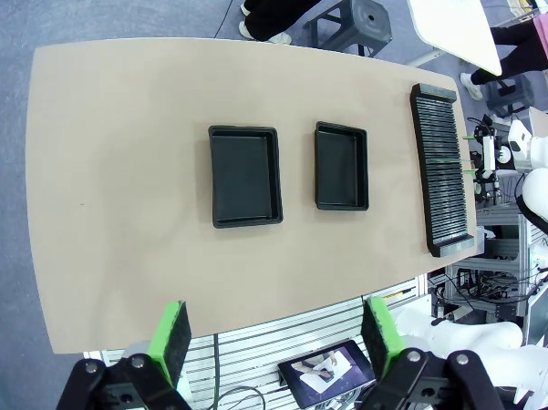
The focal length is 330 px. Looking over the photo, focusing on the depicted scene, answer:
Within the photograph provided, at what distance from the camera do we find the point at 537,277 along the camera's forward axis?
1453 mm

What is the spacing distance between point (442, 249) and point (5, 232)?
1655 mm

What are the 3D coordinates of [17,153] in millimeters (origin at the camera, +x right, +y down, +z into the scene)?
(-1127, -227, 1119)

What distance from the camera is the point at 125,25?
1.313 meters

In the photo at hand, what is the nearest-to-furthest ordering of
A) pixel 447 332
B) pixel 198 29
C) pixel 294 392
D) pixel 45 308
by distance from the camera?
pixel 45 308 → pixel 294 392 → pixel 447 332 → pixel 198 29

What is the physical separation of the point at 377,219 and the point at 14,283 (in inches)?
57.99

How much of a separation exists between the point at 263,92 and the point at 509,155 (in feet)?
1.899

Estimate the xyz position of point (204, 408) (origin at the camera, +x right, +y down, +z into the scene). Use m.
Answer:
(-0.177, 0.518, 0.711)

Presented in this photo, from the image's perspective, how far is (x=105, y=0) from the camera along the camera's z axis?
4.146ft

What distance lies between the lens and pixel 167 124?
1.915 ft

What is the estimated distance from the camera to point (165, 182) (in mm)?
581

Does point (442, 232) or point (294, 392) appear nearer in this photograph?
point (294, 392)

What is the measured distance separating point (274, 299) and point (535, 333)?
5.797 ft

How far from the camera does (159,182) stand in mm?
576

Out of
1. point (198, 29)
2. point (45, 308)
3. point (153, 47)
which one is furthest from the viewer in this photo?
point (198, 29)

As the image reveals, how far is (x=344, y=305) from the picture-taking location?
34.99 inches

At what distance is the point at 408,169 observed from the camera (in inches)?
32.39

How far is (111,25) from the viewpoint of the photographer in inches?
50.63

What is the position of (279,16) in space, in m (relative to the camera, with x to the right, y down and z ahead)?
(0.023, -0.827, 1.282)

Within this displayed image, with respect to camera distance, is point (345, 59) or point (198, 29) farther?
point (198, 29)

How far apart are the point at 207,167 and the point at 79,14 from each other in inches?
52.71

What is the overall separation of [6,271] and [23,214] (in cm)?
27.1

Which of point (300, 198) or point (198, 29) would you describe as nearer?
point (300, 198)
